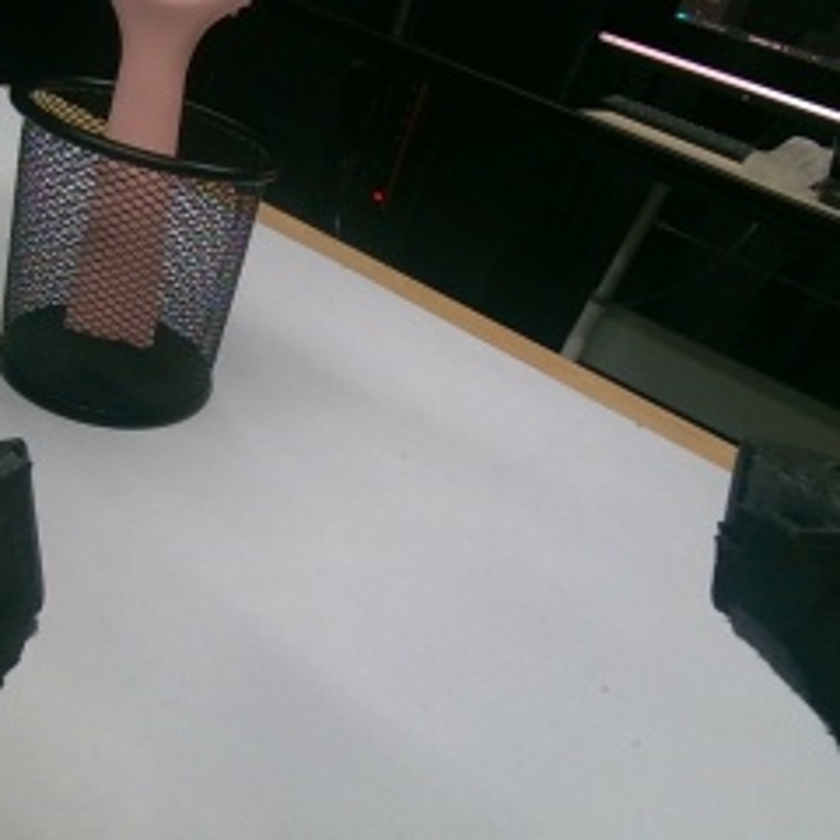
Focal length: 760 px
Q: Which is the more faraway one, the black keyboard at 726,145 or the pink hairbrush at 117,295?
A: In this photo, of the black keyboard at 726,145 and the pink hairbrush at 117,295, the more distant one is the black keyboard.
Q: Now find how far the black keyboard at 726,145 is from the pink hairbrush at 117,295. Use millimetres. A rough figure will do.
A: Going straight from the pink hairbrush at 117,295 to the black keyboard at 726,145 covers 1368 millimetres.
